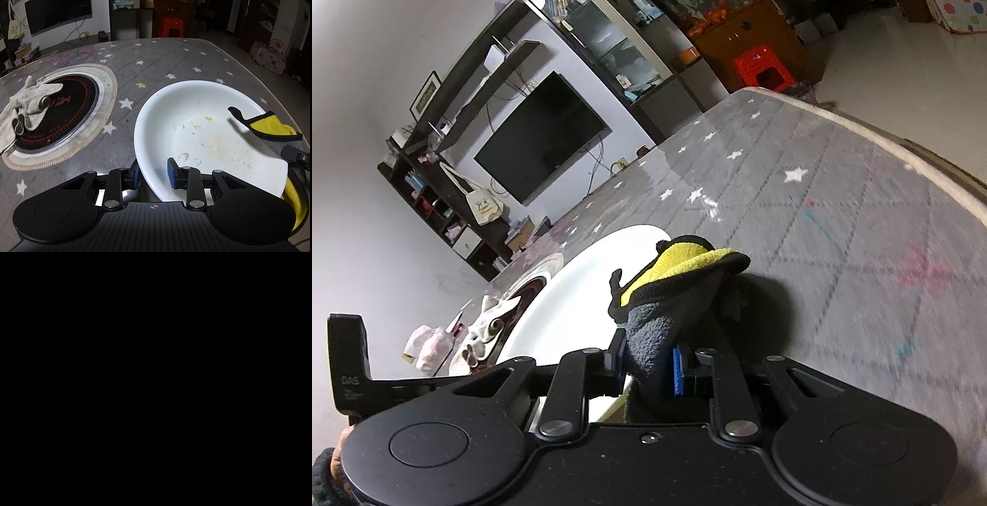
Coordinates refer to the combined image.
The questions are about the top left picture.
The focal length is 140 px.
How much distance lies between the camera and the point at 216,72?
34.8 cm

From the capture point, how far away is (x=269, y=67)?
206.7 cm

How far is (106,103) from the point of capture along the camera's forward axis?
0.814ft

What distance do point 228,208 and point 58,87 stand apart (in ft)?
1.214

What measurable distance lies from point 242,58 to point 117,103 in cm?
301.0

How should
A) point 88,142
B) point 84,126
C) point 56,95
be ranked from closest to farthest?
point 88,142 → point 84,126 → point 56,95

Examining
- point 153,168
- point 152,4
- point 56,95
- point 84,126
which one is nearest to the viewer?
point 153,168

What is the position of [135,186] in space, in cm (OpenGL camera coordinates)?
(-1.4, -4.4, -10.2)

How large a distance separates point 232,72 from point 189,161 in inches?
13.57

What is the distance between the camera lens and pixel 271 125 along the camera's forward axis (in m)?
0.156

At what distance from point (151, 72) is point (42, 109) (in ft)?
0.839

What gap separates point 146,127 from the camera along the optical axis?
0.166 metres

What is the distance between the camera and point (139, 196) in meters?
0.152

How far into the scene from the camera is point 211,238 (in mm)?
39

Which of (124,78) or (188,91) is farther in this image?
(124,78)

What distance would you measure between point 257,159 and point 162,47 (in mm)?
425

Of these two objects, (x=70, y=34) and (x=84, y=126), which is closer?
(x=84, y=126)

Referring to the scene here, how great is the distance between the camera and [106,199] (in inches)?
2.56

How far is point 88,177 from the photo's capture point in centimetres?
8.4

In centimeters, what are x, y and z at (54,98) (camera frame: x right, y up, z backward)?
(-22.1, 6.3, -26.0)

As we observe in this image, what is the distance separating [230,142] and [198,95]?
0.290ft

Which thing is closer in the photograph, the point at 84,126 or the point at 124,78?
the point at 84,126

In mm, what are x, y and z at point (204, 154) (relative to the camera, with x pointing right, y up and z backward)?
(66, -36, -182)
